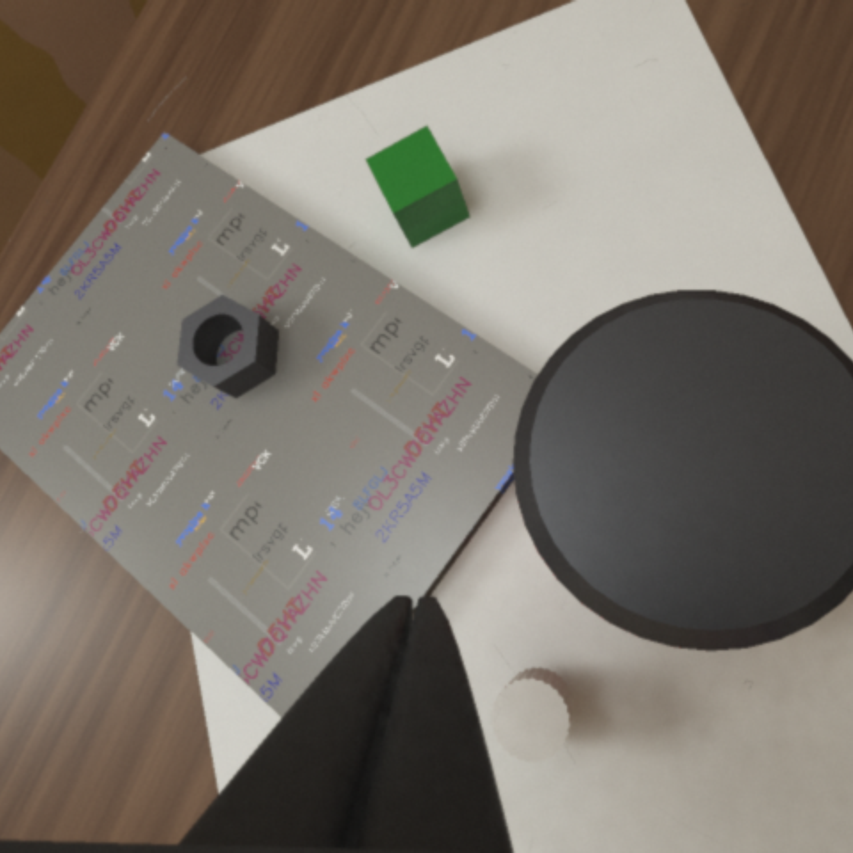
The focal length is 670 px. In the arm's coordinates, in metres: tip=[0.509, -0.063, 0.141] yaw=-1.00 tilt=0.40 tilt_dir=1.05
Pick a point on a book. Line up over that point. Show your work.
Book: at (269, 466)
Going straight down, the gripper lands at: (493, 601)
Error right in the picture ≈ -0.085 m
Error up in the picture ≈ 0.047 m
Picture right, in the arm's axes = (cos(yaw), sin(yaw)) = (cos(-1.00), sin(-1.00)) = (0.540, -0.841)
Picture up, in the arm's axes = (-sin(yaw), cos(yaw)) = (0.841, 0.540)
Move = error right × picture right + error up × picture up = -0.085 × (0.540, -0.841) + 0.047 × (0.841, 0.540) = (-0.006, 0.097) m
Target = tip + move = (0.509, -0.063) + (-0.006, 0.097) = (0.503, 0.034) m
Distance to move = √((-0.006)² + 0.097²) = 0.097 m
Already lined up (within 0.02 m)? 0.097 ≥ 0.02, so no
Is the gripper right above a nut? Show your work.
Nut: at (208, 342)
Going straight down, the gripper lands at: (493, 601)
Error right in the picture ≈ -0.112 m
Error up in the picture ≈ 0.096 m
Picture right, in the arm's axes = (cos(yaw), sin(yaw)) = (cos(-1.00), sin(-1.00)) = (0.540, -0.841)
Picture up, in the arm's axes = (-sin(yaw), cos(yaw)) = (0.841, 0.540)
Move = error right × picture right + error up × picture up = -0.112 × (0.540, -0.841) + 0.096 × (0.841, 0.540) = (0.020, 0.146) m
Target = tip + move = (0.509, -0.063) + (0.020, 0.146) = (0.529, 0.083) m
Distance to move = √(0.020² + 0.146²) = 0.147 m
Lined up (within 0.02 m)? 0.147 ≥ 0.02, so no
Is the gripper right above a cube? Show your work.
Cube: at (418, 187)
Going straight down, the gripper lands at: (493, 601)
Error right in the picture ≈ -0.027 m
Error up in the picture ≈ 0.150 m
Picture right, in the arm's axes = (cos(yaw), sin(yaw)) = (cos(-1.00), sin(-1.00)) = (0.540, -0.841)
Picture up, in the arm's axes = (-sin(yaw), cos(yaw)) = (0.841, 0.540)
Move = error right × picture right + error up × picture up = -0.027 × (0.540, -0.841) + 0.150 × (0.841, 0.540) = (0.112, 0.104) m
Target = tip + move = (0.509, -0.063) + (0.112, 0.104) = (0.621, 0.041) m
Distance to move = √(0.112² + 0.104²) = 0.153 m
Lined up (within 0.02 m)? 0.153 ≥ 0.02, so no
